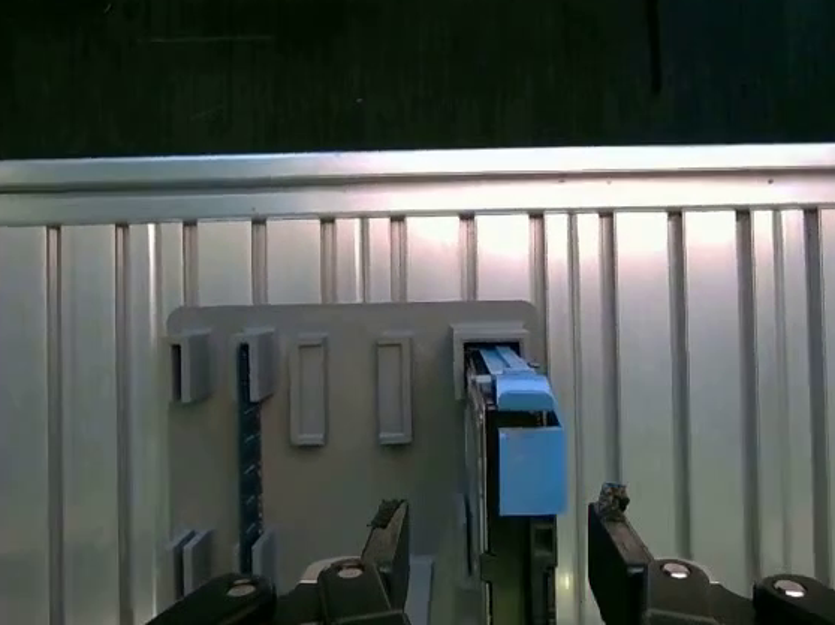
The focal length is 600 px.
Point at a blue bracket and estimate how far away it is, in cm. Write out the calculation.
Pixel: (533, 476)
Edge pixels: (497, 434), (561, 425)
Apparent span = sqrt((561 - 497)^2 + (434 - 425)^2) = 65 px
Physical span: about 2.0 cm
Depth = focal length * physical span / apparent span = 600 * 2.0 / 65 = 18.5 cm
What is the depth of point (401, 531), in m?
0.133
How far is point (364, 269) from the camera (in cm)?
33.7
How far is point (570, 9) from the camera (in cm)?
115.0
